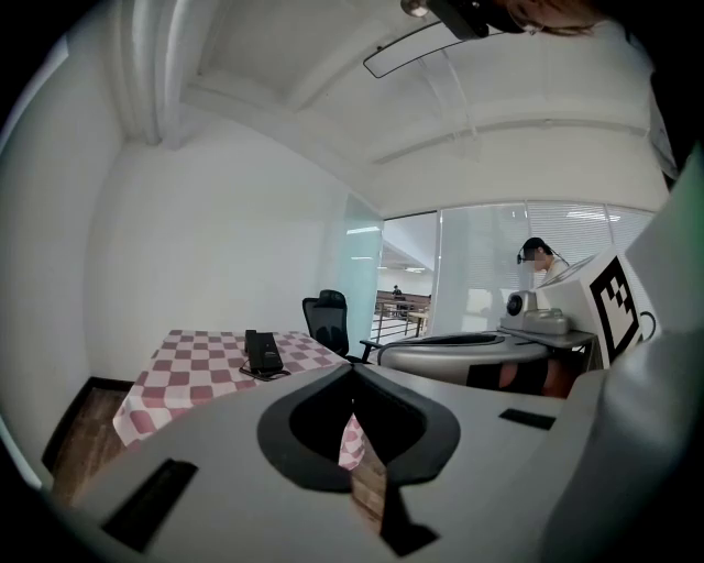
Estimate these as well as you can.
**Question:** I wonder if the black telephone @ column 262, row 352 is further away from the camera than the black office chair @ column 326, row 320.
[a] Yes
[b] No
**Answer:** b

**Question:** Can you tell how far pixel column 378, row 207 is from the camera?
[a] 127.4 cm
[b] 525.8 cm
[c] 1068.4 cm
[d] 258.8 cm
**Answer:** d

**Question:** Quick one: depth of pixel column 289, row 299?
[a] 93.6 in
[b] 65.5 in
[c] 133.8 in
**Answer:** b

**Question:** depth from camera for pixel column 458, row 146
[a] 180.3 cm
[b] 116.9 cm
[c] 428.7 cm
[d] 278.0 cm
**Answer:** a

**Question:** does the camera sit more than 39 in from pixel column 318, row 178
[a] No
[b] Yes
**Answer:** b

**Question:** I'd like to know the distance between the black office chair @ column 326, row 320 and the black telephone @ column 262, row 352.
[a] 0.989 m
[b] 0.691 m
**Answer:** a

